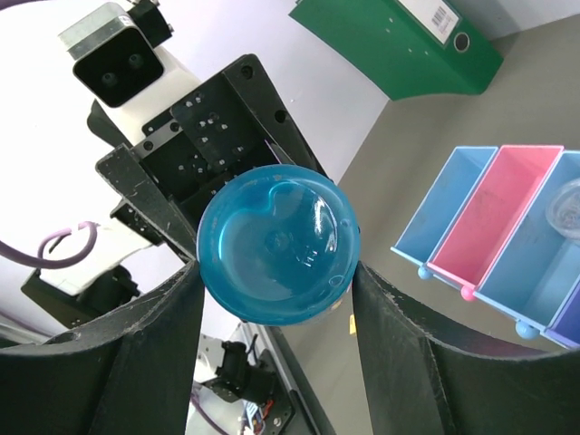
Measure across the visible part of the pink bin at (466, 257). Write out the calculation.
True span ≈ 17.2 cm
Edges: (451, 281), (532, 146)
Span in the image = √((532 − 451)² + (281 − 146)²) = 157 px
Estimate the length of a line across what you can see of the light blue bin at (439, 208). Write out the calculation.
True span ≈ 16.8 cm
Edges: (412, 261), (471, 146)
Span in the image = √((471 − 412)² + (261 − 146)²) = 129 px
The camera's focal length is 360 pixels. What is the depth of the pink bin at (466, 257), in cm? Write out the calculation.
Depth = focal length × true span / span in the image = 360 × 17.2 / 157 = 39.4 cm
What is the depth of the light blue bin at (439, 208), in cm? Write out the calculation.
Depth = focal length × true span / span in the image = 360 × 16.8 / 129 = 46.9 cm
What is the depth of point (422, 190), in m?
0.610
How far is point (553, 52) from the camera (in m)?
0.515
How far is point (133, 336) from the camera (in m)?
0.076
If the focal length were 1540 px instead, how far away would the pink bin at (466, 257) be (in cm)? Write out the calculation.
Depth = focal length × true span / span in the image = 1540 × 17.2 / 157 = 168.7 cm
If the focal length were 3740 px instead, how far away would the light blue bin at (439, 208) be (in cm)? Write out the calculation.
Depth = focal length × true span / span in the image = 3740 × 16.8 / 129 = 487.1 cm
